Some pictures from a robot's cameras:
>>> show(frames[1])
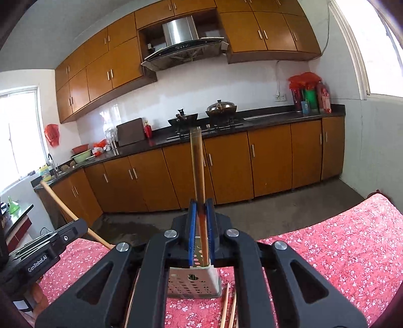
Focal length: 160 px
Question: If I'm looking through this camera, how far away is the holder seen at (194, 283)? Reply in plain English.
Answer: The depth is 0.20 meters.

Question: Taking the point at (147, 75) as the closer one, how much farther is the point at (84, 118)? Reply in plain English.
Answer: Roughly 0.51 meters.

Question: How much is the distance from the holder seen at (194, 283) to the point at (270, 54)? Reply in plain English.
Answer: About 1.88 meters, straight-line.

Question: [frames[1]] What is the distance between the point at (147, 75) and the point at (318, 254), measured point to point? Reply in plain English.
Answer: approx 1.86 meters

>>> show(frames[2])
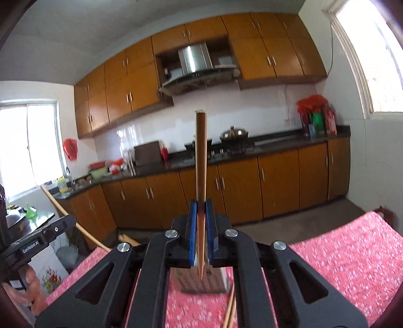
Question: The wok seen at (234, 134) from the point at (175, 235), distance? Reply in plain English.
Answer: About 1.52 meters.

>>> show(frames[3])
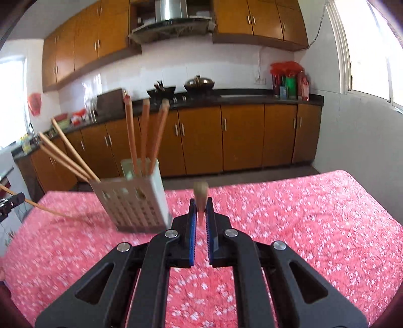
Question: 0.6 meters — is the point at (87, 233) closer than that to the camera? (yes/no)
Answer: yes

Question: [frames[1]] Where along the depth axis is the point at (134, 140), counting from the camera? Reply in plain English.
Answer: 1.86 meters.

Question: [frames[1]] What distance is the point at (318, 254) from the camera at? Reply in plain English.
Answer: Approximately 0.23 meters.

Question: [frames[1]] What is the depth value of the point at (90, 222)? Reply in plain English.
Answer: Around 1.47 meters.

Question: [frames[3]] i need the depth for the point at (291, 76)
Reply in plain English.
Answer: It's roughly 1.39 meters from the lens.

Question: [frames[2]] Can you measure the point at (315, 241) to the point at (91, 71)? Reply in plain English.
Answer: They're about 2.97 meters apart.

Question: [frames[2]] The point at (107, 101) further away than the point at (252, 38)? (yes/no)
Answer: yes

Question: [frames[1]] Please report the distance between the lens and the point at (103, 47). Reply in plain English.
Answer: It's about 1.20 meters away.

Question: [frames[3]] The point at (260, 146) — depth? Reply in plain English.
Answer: About 1.47 meters from the camera.

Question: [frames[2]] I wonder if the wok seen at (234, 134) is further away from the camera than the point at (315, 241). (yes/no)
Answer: yes

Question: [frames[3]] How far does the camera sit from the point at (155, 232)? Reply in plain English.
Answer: 0.29 meters or so.

